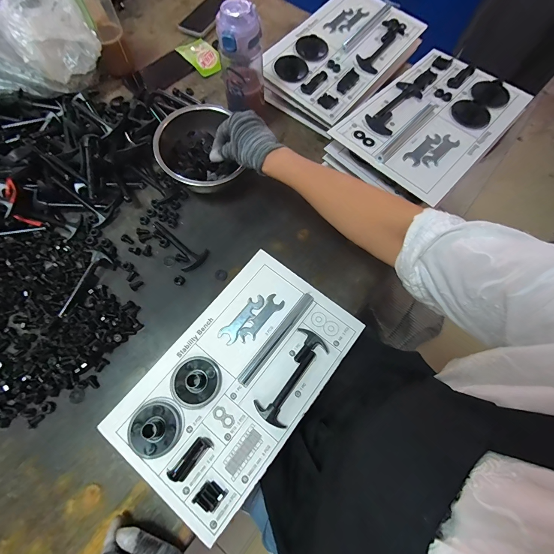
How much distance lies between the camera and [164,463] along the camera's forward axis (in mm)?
417

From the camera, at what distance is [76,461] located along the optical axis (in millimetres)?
421

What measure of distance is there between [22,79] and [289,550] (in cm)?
95.7

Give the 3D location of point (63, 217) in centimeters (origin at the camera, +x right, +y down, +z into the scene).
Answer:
(-40.3, -11.2, 56.0)

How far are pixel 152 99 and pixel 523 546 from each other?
827 mm

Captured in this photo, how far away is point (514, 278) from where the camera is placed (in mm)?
241

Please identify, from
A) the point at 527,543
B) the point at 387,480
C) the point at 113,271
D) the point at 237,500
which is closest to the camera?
the point at 527,543

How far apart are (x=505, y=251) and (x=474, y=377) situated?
113 millimetres

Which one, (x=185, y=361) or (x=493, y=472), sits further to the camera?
(x=185, y=361)

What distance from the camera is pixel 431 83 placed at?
606 millimetres

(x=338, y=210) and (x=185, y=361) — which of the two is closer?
(x=338, y=210)

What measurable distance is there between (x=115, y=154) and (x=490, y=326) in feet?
2.107

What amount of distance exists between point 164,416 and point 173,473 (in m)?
0.074

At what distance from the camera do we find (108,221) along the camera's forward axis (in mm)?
564

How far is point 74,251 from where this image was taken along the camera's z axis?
1.739ft

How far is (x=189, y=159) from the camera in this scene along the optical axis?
58.1 centimetres

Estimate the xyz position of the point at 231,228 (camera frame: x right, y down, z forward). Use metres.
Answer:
(-0.085, -0.091, 0.556)

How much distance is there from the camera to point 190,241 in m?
0.548

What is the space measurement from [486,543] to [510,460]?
0.050m

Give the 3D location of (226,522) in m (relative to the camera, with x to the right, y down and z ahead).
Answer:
(-0.067, 0.327, 0.395)

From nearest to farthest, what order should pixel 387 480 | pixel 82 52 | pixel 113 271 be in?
pixel 387 480
pixel 113 271
pixel 82 52

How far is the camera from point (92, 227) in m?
0.554

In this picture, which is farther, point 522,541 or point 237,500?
point 237,500
